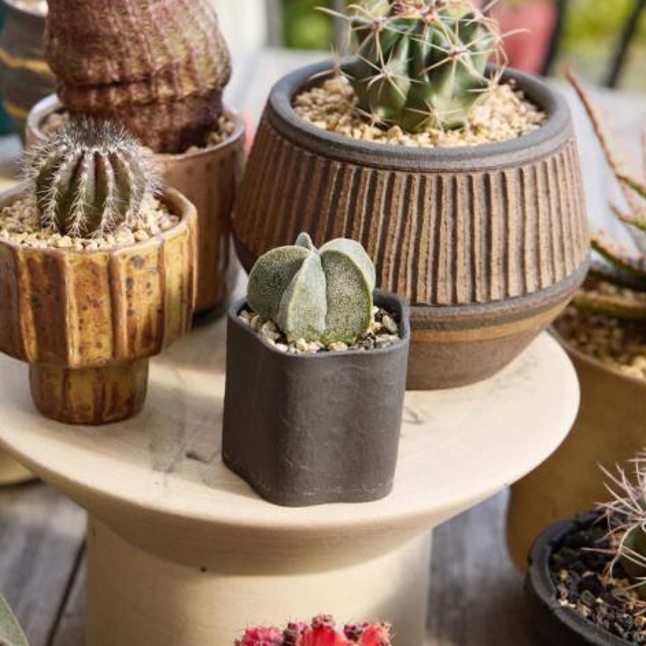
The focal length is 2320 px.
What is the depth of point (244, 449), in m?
0.931
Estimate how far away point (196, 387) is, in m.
1.015
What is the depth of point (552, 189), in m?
0.960
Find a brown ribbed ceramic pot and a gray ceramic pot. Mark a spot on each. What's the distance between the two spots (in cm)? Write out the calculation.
Brown ribbed ceramic pot: at (431, 224), depth ≈ 94.9 cm
Gray ceramic pot: at (314, 416), depth ≈ 90.5 cm
Offset in the image plane ≈ 9.2 cm
Depth offset = 94.9 - 90.5 = 4.4 cm
Distance = sqrt(offset in the image plane^2 + depth offset^2) = sqrt(9.2^2 + 4.4^2) = 10.2 cm
